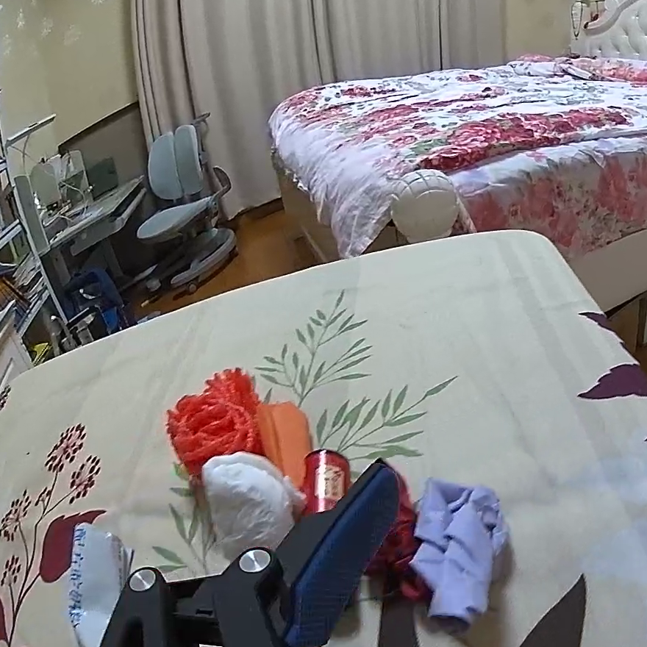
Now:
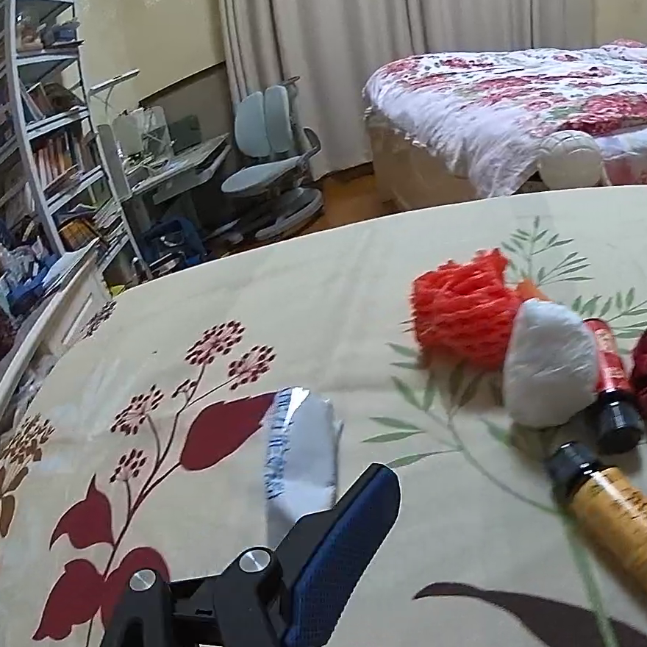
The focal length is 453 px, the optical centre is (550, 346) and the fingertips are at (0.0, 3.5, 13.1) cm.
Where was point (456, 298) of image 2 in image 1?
[187, 437]
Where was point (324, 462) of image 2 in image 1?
[111, 594]
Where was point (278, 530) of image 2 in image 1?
out of view
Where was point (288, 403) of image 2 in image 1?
[82, 538]
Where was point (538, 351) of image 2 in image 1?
[220, 517]
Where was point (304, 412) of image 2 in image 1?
[93, 547]
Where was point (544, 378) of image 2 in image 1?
[231, 543]
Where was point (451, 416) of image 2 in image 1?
[206, 552]
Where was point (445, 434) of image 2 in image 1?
[200, 571]
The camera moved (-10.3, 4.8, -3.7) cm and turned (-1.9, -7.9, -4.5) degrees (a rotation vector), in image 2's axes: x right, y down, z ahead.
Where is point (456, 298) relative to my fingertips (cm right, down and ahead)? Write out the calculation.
Same point in image 1: (187, 437)
Lens distortion: too large to triangulate
Estimated depth ~ 21.9 cm
Right of the camera ~ -4.7 cm
Down from the camera ~ -2.4 cm
From the fingertips = (right, down, depth) - fingertips = (-4.7, -2.4, 21.9) - (0.0, 3.5, 13.1) = (-4.7, -5.9, 8.8) cm
Between the fingers? no
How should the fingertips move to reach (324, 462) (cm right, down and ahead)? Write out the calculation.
Same point in image 1: (111, 594)
Lens distortion: too large to triangulate
Estimated depth ~ 18.3 cm
Right of the camera ~ -10.3 cm
Down from the camera ~ 5.3 cm
From the fingertips = (right, down, depth) - fingertips = (-10.3, 5.3, 18.3) - (0.0, 3.5, 13.1) = (-10.3, 1.8, 5.2) cm
Between the fingers? no
